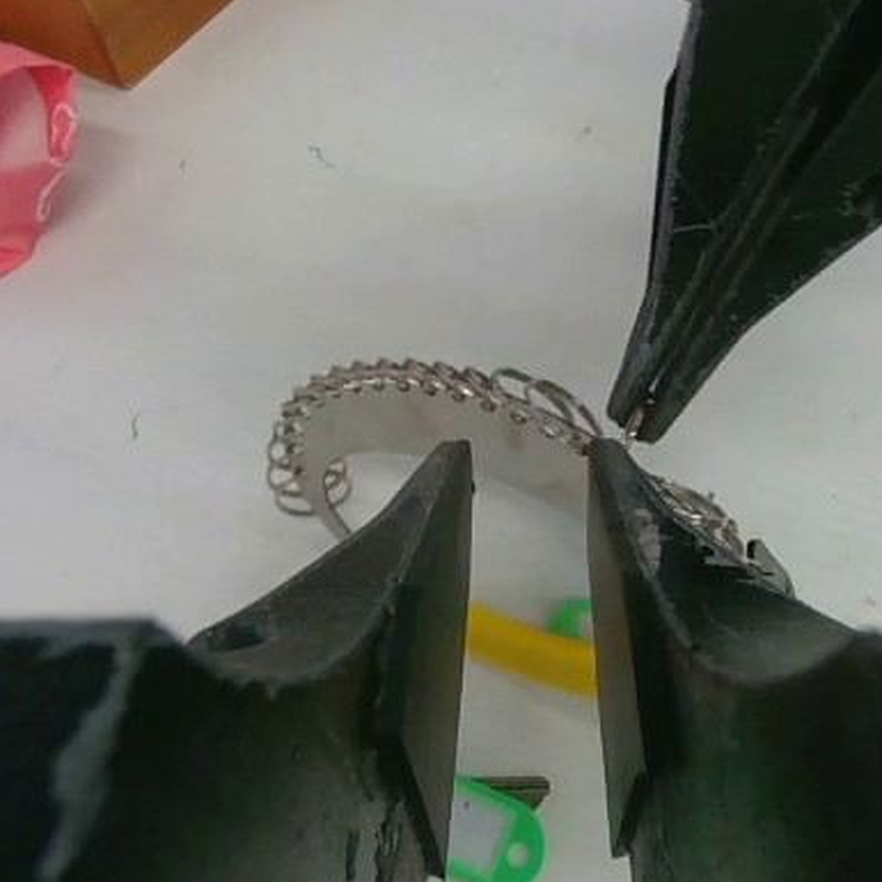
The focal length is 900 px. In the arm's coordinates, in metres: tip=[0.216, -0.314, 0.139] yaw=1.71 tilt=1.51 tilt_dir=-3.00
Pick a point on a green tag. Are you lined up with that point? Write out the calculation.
Green tag: pixel (498, 841)
Spot straight below the gripper: (556, 664)
Error right in the image: about -0.016 m
Error up in the image: about -0.041 m
Image right, in the arm's axes = (cos(yaw), sin(yaw)) = (cos(1.71), sin(1.71)) = (-0.139, 0.990)
Image up, in the arm's axes = (-sin(yaw), cos(yaw)) = (-0.990, -0.139)
Move = error right * image right + error up * image up = -0.016 * (-0.139, 0.990) + (-0.041) * (-0.990, -0.139) = (0.043, -0.010) m
Goal = tip + move = (0.216, -0.314) + (0.043, -0.010) = (0.259, -0.324) m
Distance to move = sqrt(0.043^2 + (-0.010)^2) = 0.044 m
Lined up (within 0.02 m)? 0.044 >= 0.02, so no
